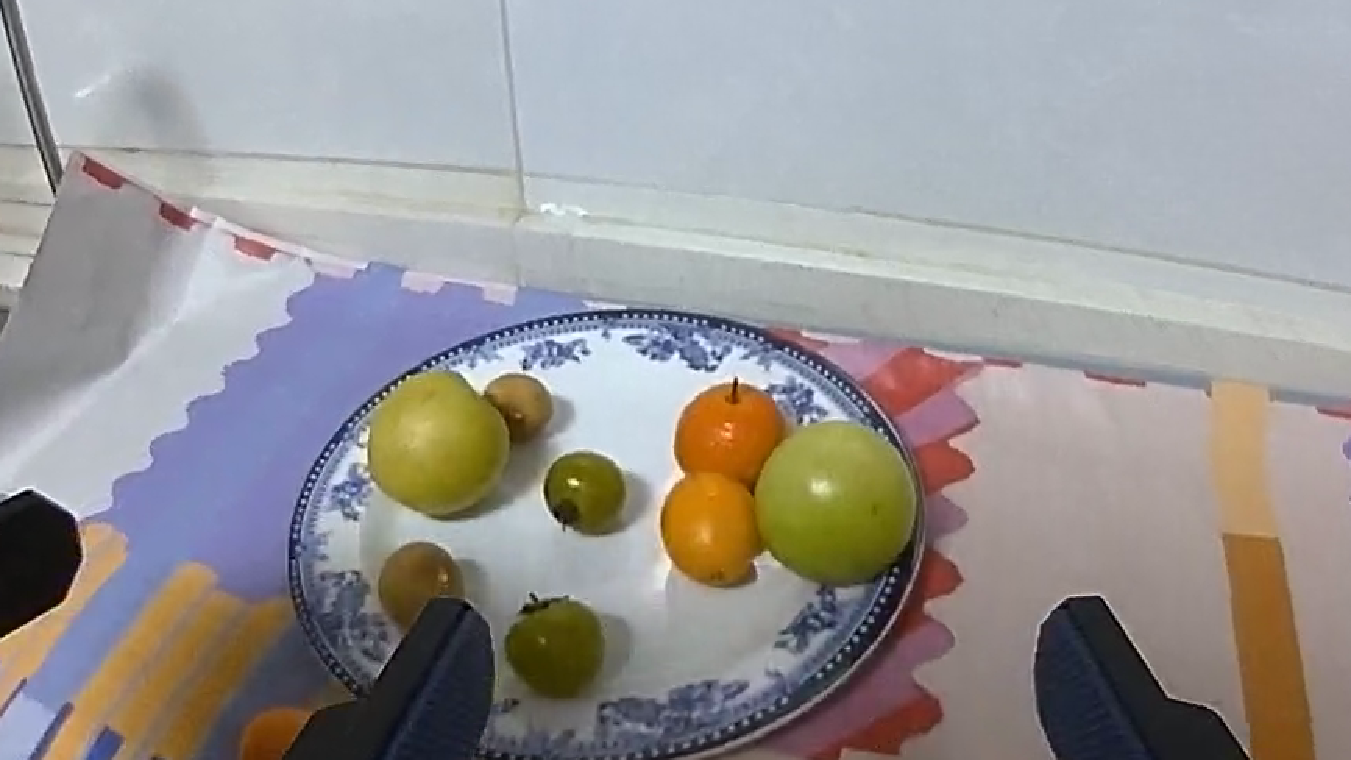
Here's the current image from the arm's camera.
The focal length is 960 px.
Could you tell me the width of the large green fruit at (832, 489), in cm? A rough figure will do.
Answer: 5 centimeters
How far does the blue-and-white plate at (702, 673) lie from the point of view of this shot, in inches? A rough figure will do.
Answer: 11 inches
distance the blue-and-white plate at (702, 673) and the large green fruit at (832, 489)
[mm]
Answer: 66 millimeters
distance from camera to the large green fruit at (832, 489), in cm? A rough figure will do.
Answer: 28 centimeters
